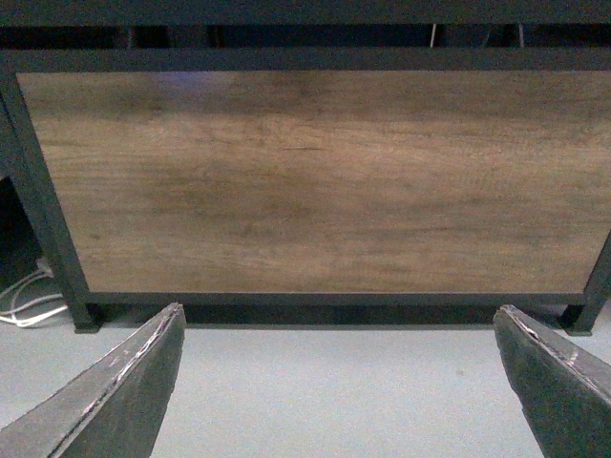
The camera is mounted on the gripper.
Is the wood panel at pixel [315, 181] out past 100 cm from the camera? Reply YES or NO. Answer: NO
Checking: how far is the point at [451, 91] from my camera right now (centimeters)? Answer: About 50.3 cm
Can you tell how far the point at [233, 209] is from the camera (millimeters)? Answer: About 601 mm
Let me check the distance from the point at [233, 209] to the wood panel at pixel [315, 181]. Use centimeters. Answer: About 13.7 cm
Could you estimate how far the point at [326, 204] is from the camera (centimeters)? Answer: About 59.5 cm
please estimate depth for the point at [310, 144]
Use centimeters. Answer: About 54.3 cm
